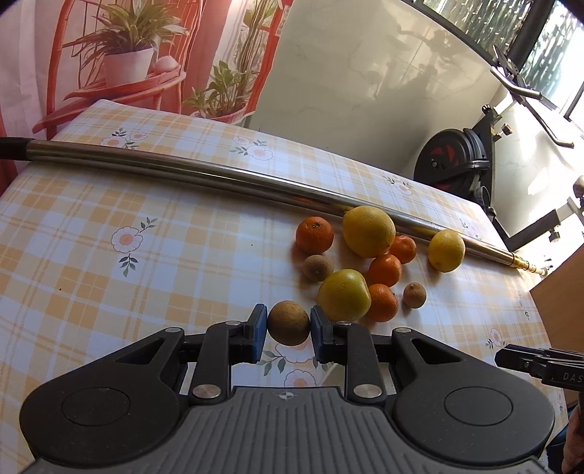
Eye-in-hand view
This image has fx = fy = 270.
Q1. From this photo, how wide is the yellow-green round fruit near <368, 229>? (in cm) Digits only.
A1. 5.8

